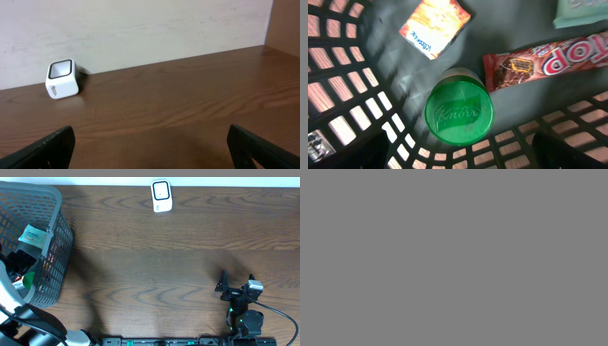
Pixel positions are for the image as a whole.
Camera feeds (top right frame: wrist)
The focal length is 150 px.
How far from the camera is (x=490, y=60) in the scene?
20.4cm

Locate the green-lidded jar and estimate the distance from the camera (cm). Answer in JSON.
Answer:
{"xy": [459, 113], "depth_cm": 14.2}

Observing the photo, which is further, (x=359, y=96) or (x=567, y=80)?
(x=567, y=80)

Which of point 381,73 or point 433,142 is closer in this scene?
point 381,73

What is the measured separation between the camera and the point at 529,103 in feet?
0.739

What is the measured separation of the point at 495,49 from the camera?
0.208m

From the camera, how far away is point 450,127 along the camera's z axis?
0.145m

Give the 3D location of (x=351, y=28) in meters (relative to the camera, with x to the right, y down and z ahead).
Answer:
(-0.127, -0.066, 0.178)

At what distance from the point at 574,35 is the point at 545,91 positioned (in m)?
0.082

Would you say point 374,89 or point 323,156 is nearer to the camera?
point 323,156

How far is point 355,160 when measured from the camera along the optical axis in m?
0.069

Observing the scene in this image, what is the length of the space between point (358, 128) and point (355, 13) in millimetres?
130

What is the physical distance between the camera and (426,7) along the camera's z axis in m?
0.167

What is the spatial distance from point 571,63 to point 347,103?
26.4 cm

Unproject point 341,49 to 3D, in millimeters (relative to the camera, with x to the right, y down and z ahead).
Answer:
(-130, -38, 166)

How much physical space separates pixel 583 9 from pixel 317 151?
0.301m

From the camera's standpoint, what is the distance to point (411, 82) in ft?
0.726

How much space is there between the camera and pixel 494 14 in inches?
7.75
